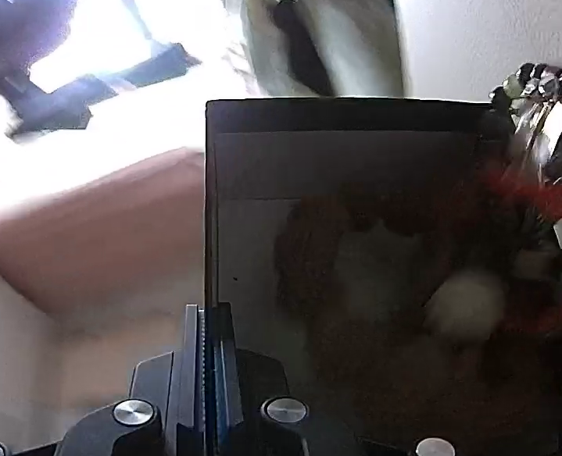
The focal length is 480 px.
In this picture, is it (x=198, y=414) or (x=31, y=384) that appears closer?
(x=198, y=414)

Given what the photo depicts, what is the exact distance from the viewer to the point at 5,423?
7.322 feet

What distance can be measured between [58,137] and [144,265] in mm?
895

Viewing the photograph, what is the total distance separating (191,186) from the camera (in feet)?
7.281

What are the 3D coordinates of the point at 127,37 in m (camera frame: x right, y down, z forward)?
(-0.904, -1.159, 2.640)

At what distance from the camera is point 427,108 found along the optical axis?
0.147 m

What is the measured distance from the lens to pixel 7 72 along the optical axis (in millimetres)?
2166

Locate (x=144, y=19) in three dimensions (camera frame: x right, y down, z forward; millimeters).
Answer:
(-781, -1244, 2581)

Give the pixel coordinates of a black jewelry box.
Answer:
[248,179]

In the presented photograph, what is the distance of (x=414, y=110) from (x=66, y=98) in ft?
8.146

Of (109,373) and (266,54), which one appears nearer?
(266,54)

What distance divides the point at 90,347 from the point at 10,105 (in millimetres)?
1533

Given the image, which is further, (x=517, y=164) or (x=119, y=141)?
(x=119, y=141)

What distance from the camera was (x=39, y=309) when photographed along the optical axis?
2814mm

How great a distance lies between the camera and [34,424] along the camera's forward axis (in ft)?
8.011

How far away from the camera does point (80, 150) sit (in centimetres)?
241.9

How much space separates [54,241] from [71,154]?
0.495 metres

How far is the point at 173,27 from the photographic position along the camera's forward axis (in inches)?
104.21
